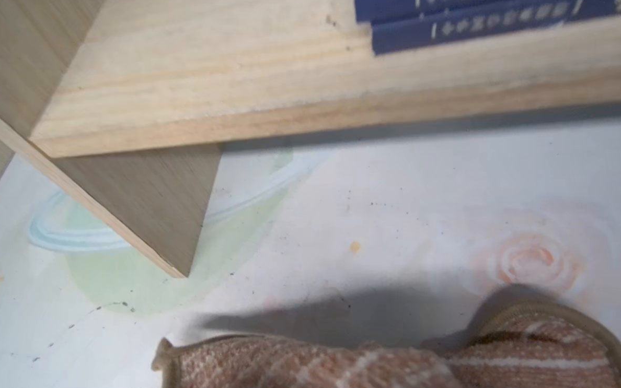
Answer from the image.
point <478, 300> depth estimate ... 185 mm
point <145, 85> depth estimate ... 126 mm
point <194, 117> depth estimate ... 113 mm
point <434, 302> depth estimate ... 188 mm
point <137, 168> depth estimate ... 184 mm
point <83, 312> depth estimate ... 224 mm
